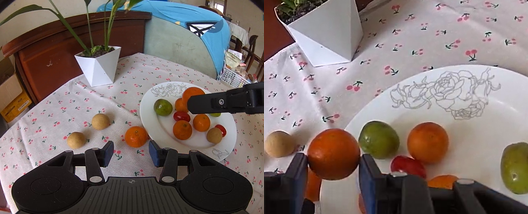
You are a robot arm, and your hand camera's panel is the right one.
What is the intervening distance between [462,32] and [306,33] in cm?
17.3

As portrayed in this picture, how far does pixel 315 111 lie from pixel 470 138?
0.164 metres

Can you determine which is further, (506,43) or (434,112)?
(506,43)

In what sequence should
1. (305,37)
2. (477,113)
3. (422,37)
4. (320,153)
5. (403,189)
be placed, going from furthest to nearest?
(422,37) > (305,37) > (477,113) > (320,153) > (403,189)

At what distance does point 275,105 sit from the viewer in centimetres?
34.9

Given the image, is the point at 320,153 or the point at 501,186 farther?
the point at 501,186

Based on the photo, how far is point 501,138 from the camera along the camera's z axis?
0.229m

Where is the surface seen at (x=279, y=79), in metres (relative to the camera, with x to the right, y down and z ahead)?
(-0.154, -0.036, 0.385)

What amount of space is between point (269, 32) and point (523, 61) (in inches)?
12.67

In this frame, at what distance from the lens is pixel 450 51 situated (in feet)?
1.049

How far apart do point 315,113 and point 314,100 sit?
0.020 m

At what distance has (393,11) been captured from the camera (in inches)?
16.15

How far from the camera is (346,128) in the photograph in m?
0.269

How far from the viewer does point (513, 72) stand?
0.252 meters

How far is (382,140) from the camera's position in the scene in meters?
0.232

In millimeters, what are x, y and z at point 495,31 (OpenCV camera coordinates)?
(110, -78, 312)

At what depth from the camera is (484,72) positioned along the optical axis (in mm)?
264

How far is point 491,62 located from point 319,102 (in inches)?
7.24

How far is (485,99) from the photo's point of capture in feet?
0.831

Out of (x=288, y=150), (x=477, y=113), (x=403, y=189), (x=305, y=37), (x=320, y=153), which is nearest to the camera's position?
(x=403, y=189)

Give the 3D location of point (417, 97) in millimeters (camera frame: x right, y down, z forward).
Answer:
(19, -9, 274)

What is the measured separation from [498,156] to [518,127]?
2.9 cm

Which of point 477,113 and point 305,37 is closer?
point 477,113
